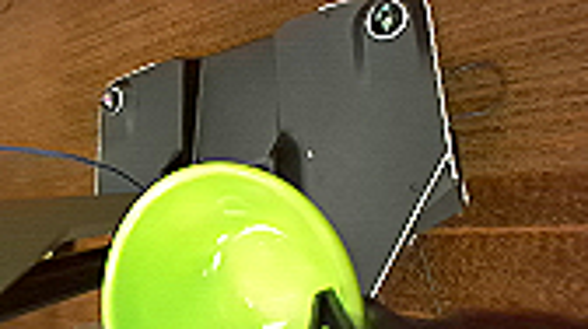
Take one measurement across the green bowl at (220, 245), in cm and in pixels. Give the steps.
Physical span ~ 10.1 cm
Edges: (113, 245), (341, 245)
Span in pixels = 341 - 113 = 228 px
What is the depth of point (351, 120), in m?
0.437
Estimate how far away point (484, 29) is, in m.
0.585
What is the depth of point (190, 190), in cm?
14.6
